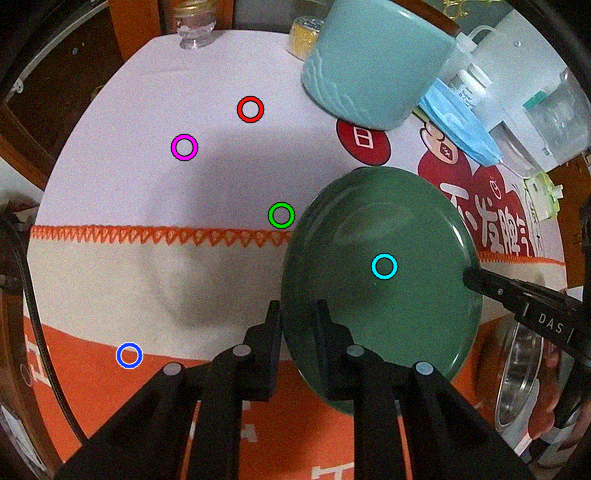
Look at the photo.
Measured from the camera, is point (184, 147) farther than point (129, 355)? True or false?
True.

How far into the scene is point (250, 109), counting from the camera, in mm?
163 mm.

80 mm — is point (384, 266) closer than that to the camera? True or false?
False.

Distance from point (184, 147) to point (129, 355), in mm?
151 mm.

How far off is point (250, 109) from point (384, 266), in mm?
164 mm.

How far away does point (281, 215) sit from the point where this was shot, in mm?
147 mm.

